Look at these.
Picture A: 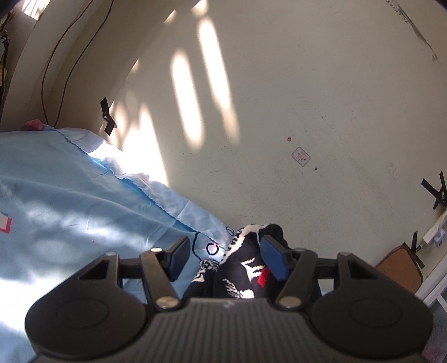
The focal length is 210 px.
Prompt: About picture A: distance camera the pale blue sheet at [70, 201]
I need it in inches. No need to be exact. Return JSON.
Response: {"value_in": 7}

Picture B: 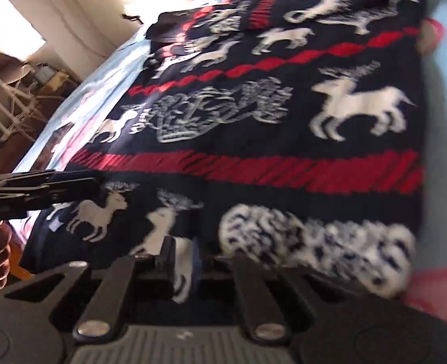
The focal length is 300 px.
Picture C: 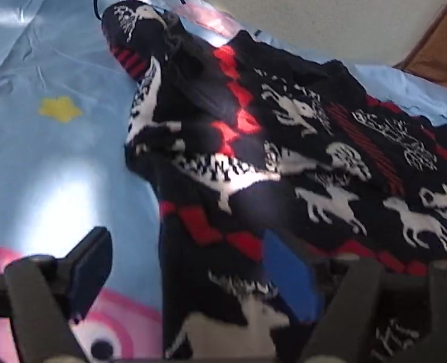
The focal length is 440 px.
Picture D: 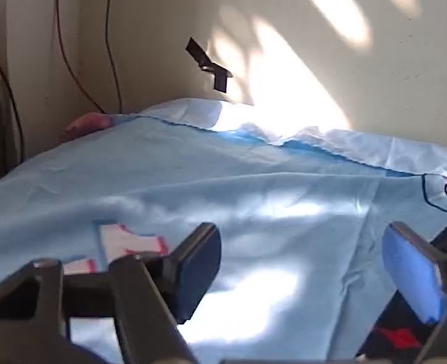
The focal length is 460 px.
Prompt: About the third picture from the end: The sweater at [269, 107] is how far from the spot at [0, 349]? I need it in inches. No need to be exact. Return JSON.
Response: {"value_in": 7}

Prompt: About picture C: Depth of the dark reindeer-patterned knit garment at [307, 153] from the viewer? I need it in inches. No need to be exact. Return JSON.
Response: {"value_in": 12}

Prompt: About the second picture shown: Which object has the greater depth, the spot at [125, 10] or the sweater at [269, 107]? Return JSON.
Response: {"value": "spot at [125, 10]"}

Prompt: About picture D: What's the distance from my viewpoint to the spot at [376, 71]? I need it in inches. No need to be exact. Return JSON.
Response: {"value_in": 19}

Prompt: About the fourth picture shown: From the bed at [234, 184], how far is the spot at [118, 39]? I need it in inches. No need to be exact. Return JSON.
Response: {"value_in": 13}

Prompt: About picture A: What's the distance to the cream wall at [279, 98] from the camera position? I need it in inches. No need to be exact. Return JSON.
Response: {"value_in": 13}

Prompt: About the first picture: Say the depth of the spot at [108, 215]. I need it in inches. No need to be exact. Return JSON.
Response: {"value_in": 9}

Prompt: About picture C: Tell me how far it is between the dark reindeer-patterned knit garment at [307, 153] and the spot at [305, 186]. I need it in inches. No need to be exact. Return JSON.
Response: {"value_in": 1}

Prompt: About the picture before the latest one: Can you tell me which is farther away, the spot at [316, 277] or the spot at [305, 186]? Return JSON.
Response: {"value": "spot at [305, 186]"}

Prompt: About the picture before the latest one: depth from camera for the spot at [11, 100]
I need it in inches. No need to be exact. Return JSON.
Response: {"value_in": 9}

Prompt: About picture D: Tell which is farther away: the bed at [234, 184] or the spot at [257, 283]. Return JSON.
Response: {"value": "bed at [234, 184]"}

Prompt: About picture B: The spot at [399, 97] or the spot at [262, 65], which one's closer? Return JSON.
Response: {"value": "spot at [399, 97]"}

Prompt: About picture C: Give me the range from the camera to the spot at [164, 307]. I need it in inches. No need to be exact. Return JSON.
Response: {"value_in": 7}

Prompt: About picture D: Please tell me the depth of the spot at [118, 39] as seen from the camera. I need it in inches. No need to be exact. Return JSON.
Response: {"value_in": 24}

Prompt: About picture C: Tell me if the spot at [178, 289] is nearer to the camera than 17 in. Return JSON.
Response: {"value": true}

